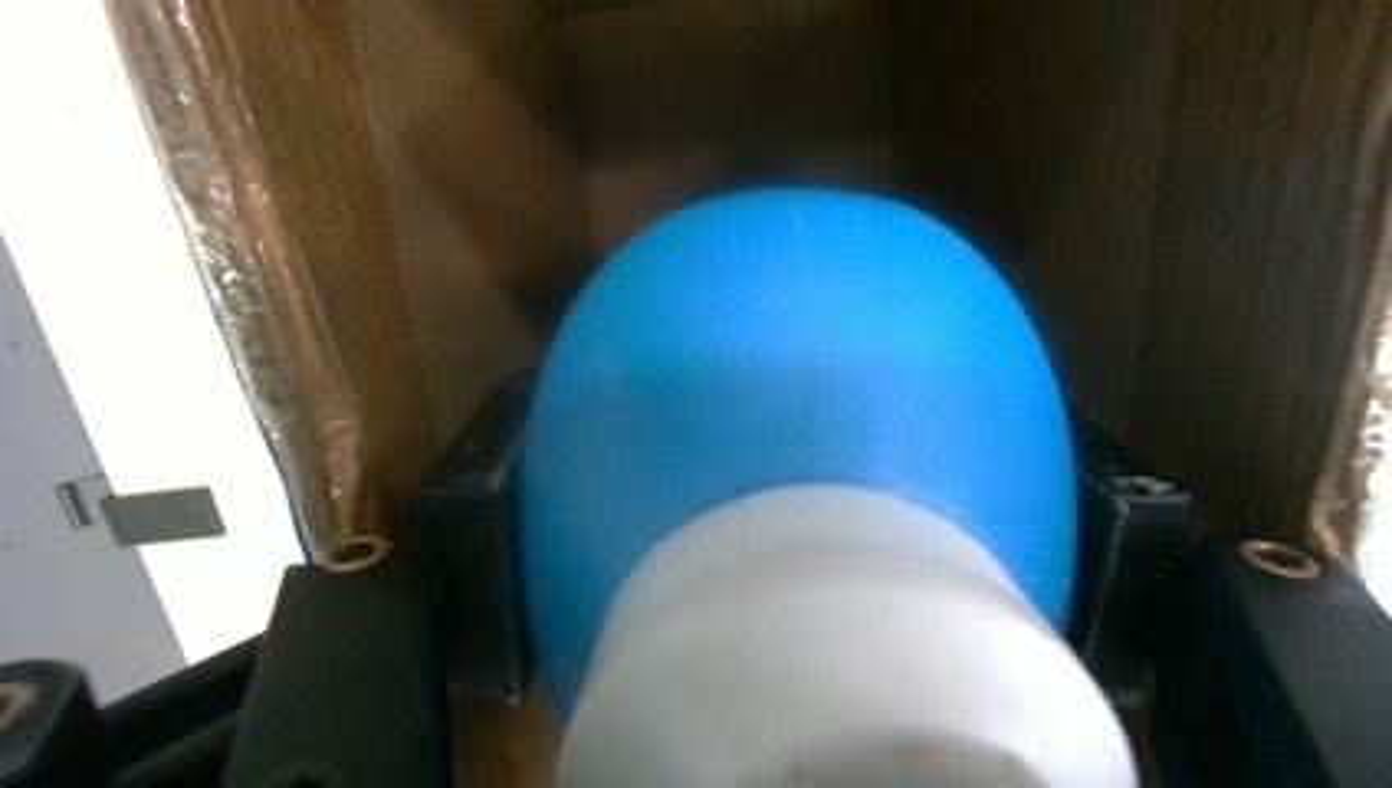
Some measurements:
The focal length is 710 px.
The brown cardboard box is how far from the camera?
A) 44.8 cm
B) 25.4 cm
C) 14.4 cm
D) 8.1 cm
D
